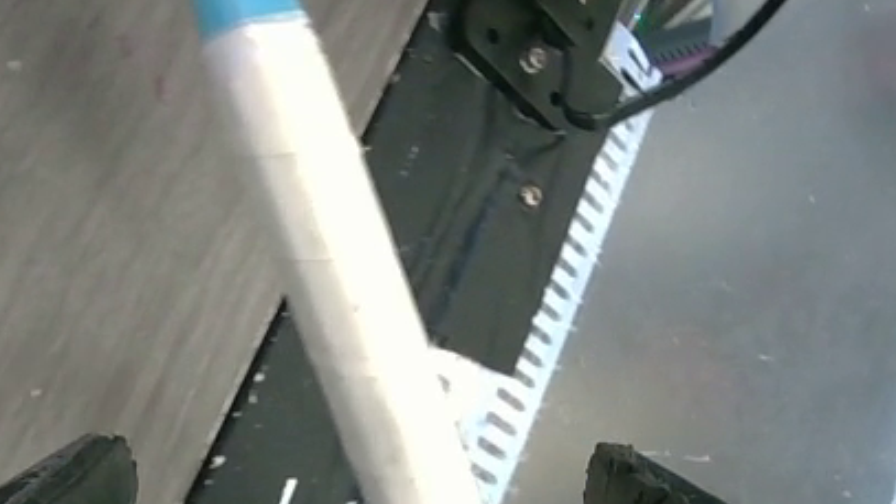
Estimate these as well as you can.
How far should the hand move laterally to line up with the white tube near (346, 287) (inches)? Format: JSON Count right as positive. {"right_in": -0.1}
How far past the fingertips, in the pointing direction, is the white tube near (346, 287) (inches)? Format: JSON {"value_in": 1.8}
